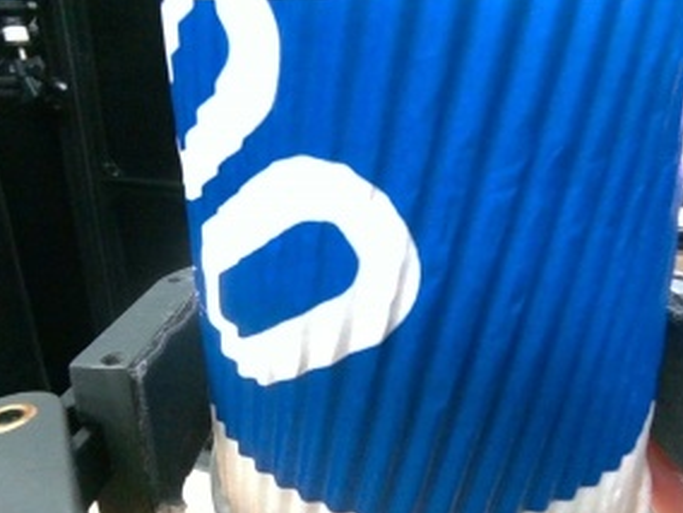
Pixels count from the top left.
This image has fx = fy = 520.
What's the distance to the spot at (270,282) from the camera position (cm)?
I'd say 5.6cm.
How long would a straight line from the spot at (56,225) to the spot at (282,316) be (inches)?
Best guess: 55.6in.
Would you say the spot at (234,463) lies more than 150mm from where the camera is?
no
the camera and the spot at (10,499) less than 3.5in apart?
yes
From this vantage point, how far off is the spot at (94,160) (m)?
1.283m, roughly.
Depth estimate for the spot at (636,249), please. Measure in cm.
About 5.2cm from the camera.
